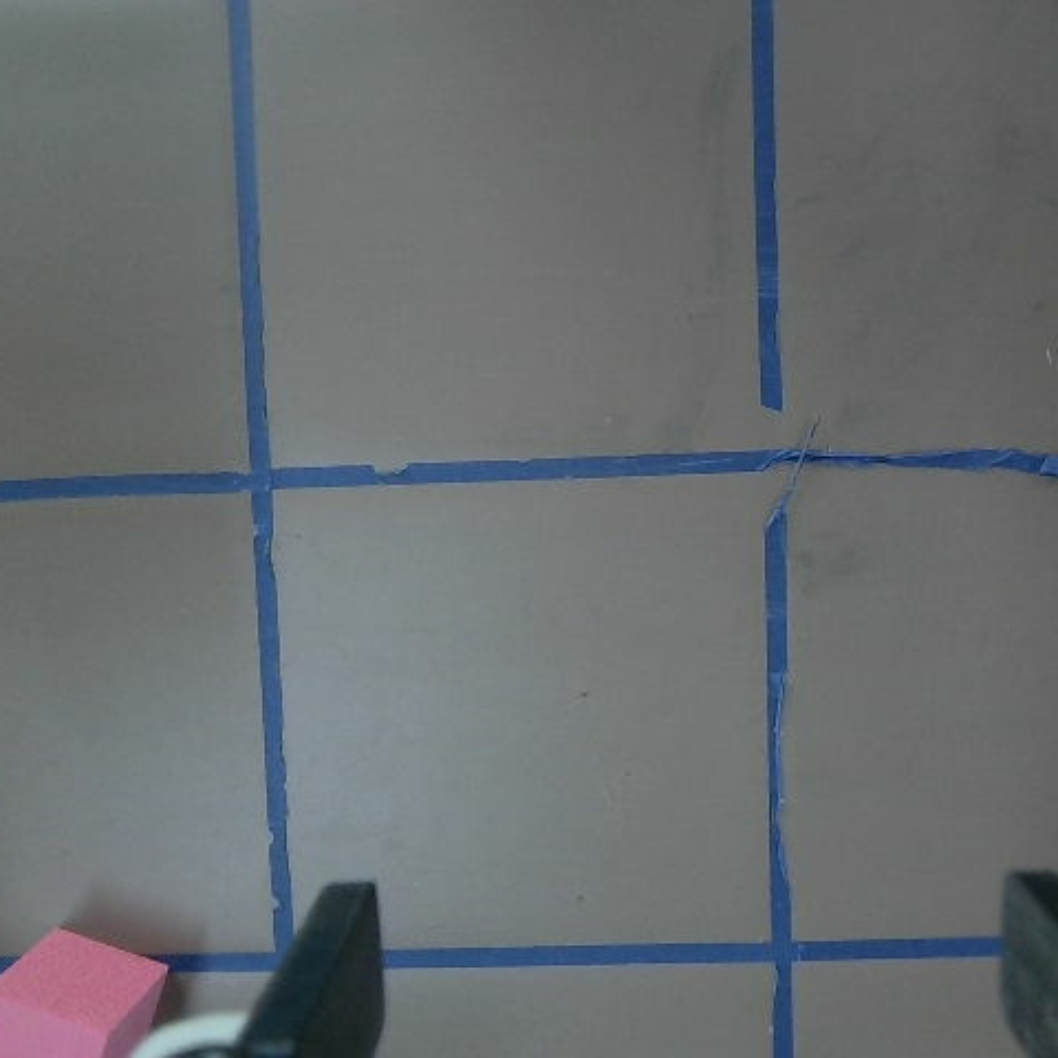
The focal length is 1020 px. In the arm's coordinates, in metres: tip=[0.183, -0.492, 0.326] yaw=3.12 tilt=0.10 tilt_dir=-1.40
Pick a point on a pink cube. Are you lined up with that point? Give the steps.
Pink cube: at (78, 997)
Going straight down, the gripper lands at: (655, 651)
Gap right in the picture ~ -0.266 m
Gap up in the picture ~ -0.147 m
Picture right, in the arm's axes = (cos(yaw), sin(yaw)) = (cos(3.12), sin(3.12)) = (-1.000, 0.022)
Picture up, in the arm's axes = (-sin(yaw), cos(yaw)) = (-0.022, -1.000)
Move = gap right * picture right + gap up * picture up = -0.266 * (-1.000, 0.022) + (-0.147) * (-0.022, -1.000) = (0.269, 0.141) m
Goal = tip + move = (0.183, -0.492) + (0.269, 0.141) = (0.452, -0.351) m
Distance to move = sqrt(0.269**2 + 0.141**2) = 0.304 m
Lined up (within 0.02 m)? 0.304 >= 0.02, so no
